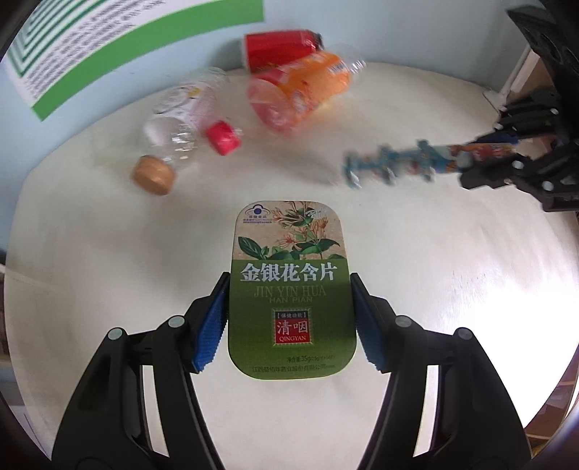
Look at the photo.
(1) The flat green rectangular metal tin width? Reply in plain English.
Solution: The flat green rectangular metal tin is roughly 2.3 inches across.
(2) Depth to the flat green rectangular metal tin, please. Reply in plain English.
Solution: From the viewpoint of this photo, the flat green rectangular metal tin is 3.9 inches away.
